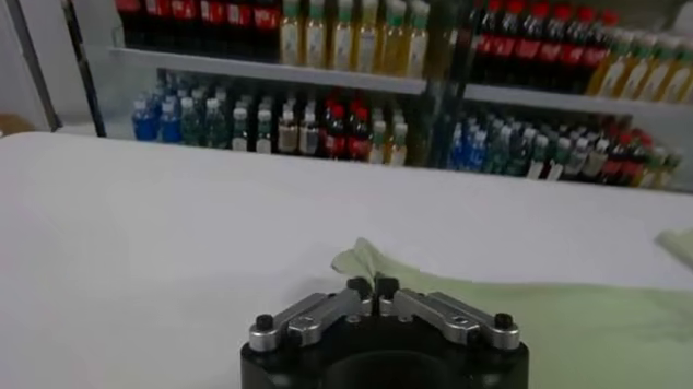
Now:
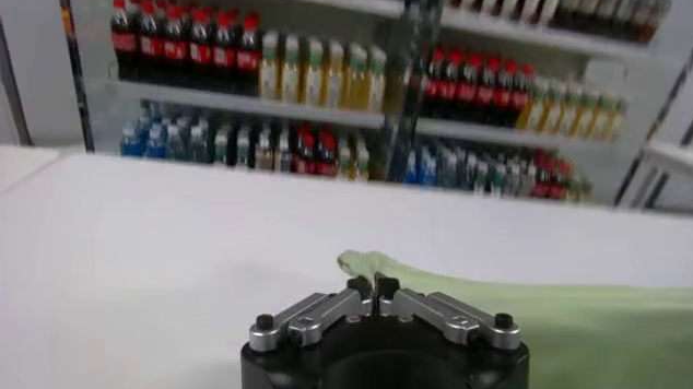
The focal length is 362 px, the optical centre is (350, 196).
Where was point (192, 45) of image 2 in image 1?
[203, 2]
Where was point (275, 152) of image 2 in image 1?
[301, 125]
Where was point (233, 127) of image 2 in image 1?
[254, 97]
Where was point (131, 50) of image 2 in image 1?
[136, 11]
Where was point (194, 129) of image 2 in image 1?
[210, 101]
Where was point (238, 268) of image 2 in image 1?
[207, 323]
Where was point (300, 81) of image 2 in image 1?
[327, 41]
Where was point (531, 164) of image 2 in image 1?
[602, 136]
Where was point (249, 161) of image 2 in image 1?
[272, 136]
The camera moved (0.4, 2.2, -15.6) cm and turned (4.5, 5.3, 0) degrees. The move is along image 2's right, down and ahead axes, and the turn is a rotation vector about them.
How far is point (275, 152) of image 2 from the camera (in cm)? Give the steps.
Same point in image 1: (301, 125)
Lens distortion: small
Without the rotation = (301, 125) rotated by (-4.5, -5.3, 0) degrees = (267, 153)
Shift in x = 267 - 275 = -8 px, too small to triangulate
Estimated depth ≈ 128.5 cm
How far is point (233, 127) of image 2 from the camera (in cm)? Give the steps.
Same point in image 1: (254, 97)
Lens distortion: small
Without the rotation = (254, 97) rotated by (-4.5, -5.3, 0) degrees = (219, 125)
Shift in x = 219 - 233 = -14 px
Pixels from centre = 219 - 350 = -131 px
Depth = (focal length * move right - pixels from centre * move ahead) / shift = (362 * 0.4 - (-131) * (-15.6)) / (-14) = (144.8 - 2043.6) / (-14) = -1898.8 / (-14) = 135.6 cm
